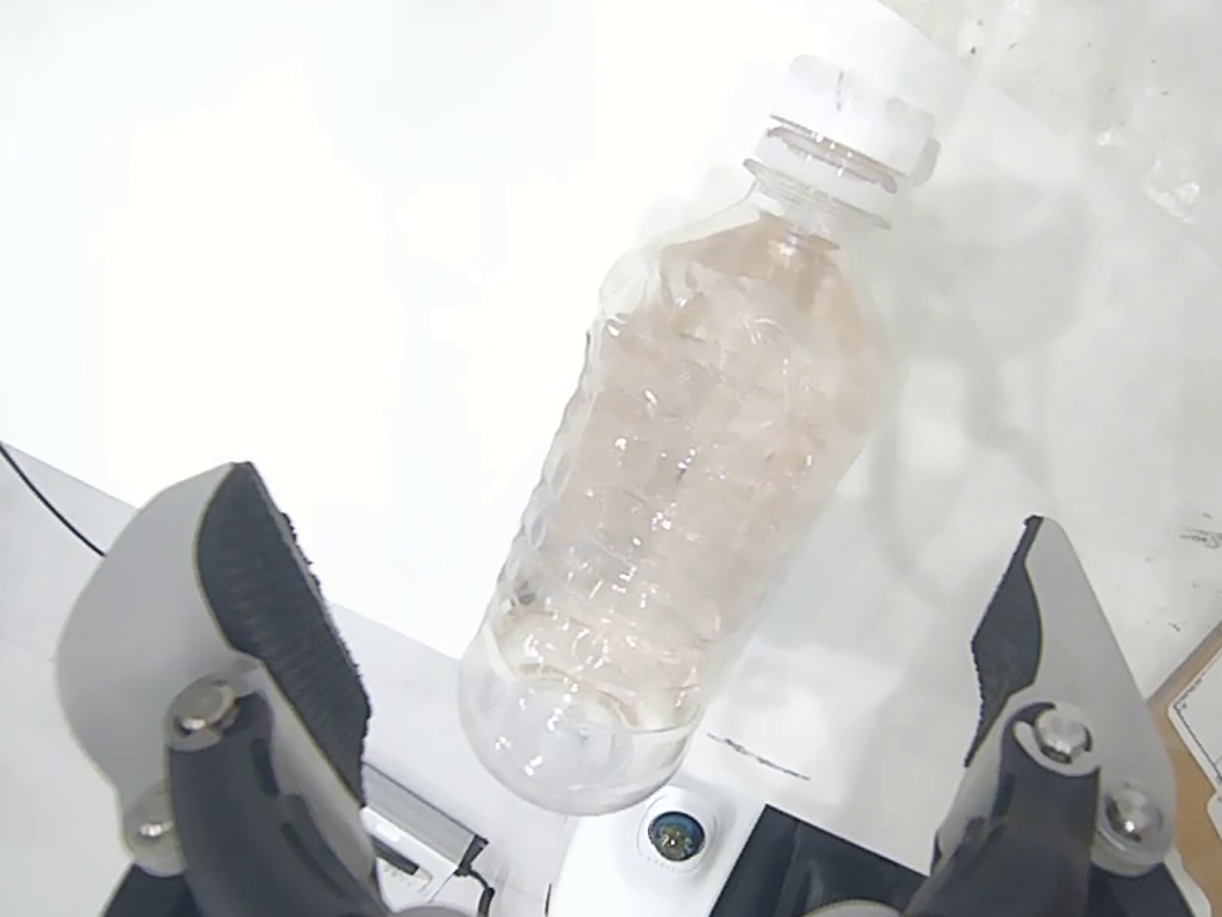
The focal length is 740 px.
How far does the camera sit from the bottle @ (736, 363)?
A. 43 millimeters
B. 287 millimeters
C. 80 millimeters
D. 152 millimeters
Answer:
D. 152 millimeters
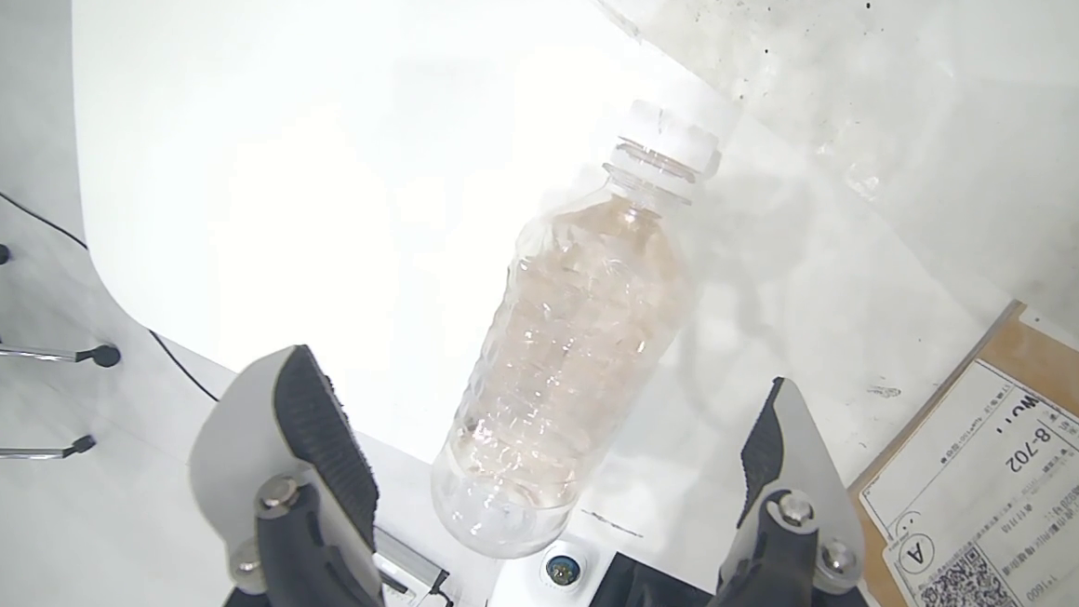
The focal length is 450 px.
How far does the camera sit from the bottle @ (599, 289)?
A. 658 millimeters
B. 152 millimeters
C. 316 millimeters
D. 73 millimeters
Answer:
B. 152 millimeters
